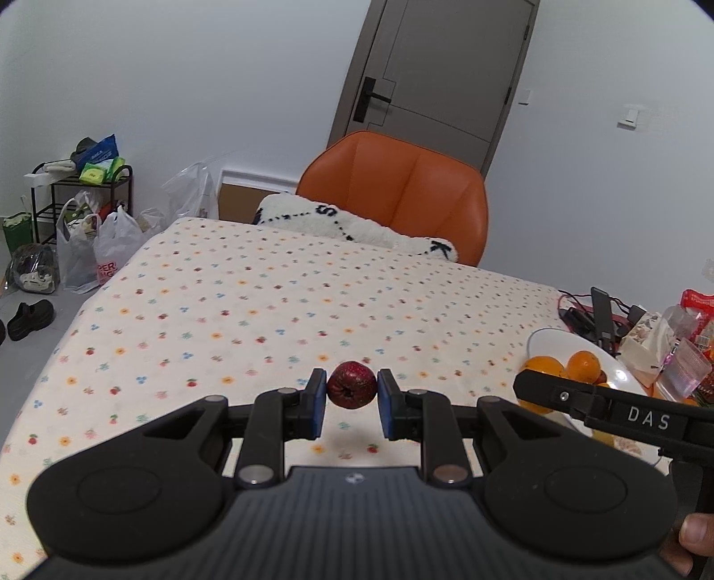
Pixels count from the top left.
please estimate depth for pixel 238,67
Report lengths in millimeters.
That's 1220 mm.

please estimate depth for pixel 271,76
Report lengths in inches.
It's 50.3 in away.

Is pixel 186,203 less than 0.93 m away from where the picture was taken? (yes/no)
No.

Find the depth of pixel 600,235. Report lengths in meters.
Depth: 0.941 m.

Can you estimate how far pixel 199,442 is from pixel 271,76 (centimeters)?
About 166.0 cm.

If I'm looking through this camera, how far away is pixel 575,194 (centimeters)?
It's about 106.2 cm away.

